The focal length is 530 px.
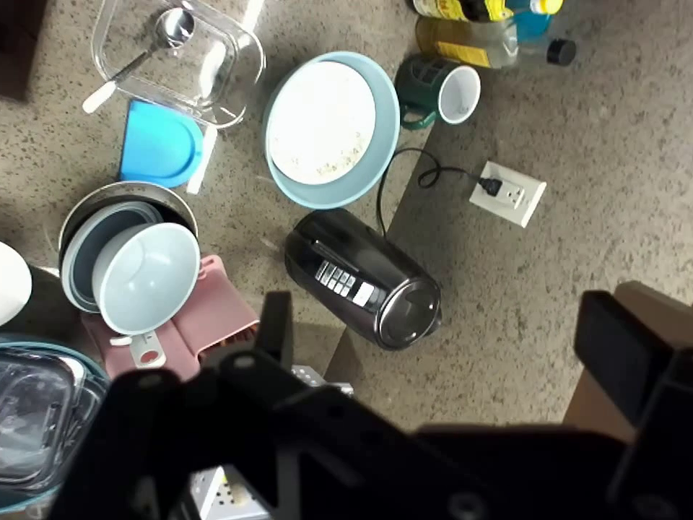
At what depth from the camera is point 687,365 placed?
11.6 centimetres

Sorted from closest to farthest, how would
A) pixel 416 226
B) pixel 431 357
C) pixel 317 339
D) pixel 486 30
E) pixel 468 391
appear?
1. pixel 486 30
2. pixel 468 391
3. pixel 431 357
4. pixel 416 226
5. pixel 317 339

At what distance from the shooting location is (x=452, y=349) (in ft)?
2.767

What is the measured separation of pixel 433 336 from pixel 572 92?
422 mm

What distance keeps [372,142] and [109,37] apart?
15.05 inches

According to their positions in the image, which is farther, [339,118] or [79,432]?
[339,118]

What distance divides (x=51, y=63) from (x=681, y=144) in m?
0.744

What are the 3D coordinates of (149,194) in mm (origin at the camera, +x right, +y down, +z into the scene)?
(-252, -84, 676)

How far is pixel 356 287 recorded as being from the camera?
700 millimetres

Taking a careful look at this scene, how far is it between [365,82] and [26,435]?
25.29 inches

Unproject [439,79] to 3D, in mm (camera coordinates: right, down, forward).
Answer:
(140, -271, 795)

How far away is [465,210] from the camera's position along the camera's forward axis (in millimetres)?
866

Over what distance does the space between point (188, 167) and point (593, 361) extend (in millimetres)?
656

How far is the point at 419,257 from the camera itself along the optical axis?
92.4 centimetres

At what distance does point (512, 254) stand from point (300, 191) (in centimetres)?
32.7

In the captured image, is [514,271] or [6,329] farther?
[514,271]

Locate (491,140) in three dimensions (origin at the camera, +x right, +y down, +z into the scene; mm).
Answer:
(232, -191, 849)

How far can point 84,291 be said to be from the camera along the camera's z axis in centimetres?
63.7

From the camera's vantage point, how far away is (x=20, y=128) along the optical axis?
604 millimetres

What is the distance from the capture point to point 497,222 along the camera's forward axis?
81.9 cm

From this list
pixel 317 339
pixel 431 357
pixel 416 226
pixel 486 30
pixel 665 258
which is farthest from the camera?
pixel 317 339

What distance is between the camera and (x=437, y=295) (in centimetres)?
77.3

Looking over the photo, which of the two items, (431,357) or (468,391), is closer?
(468,391)
